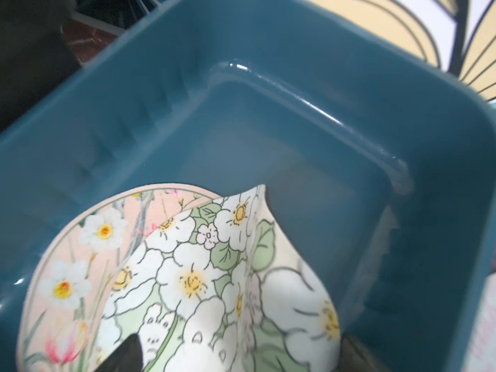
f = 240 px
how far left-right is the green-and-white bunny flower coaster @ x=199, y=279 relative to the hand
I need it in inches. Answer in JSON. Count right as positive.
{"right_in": -1.1}
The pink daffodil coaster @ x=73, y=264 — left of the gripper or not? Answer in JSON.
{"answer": true}
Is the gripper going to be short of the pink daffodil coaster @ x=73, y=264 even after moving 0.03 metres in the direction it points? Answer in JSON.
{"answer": true}
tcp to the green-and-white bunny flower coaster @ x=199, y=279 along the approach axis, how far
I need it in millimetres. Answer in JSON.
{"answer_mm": 66}
